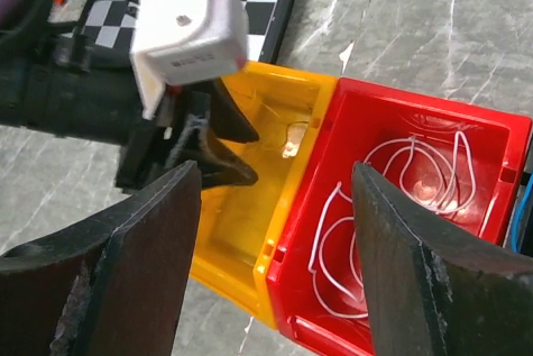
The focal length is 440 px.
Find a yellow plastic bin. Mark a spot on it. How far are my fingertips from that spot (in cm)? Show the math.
Where the fingertips would meet: at (275, 172), depth ≈ 14.9 cm
Yellow plastic bin: at (231, 207), depth ≈ 39.7 cm
Forward = object depth - fingertip depth = 39.7 - 14.9 = 24.8 cm
Right of the fingertips ≈ -4.8 cm
Down from the fingertips ≈ 6.2 cm
Straight-line distance = sqrt(forward^2 + right^2 + down^2) = sqrt(24.8^2 + (-4.8)^2 + 6.2^2) = 26.0 cm
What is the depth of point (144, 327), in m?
0.094
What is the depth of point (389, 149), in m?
0.339
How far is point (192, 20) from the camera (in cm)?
18.9
